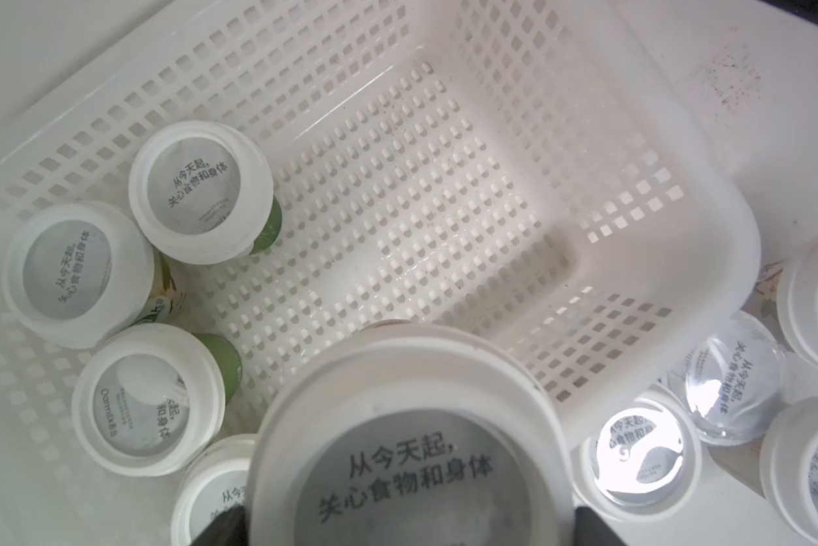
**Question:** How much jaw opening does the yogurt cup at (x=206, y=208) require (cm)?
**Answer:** It measures about 7.1 centimetres.

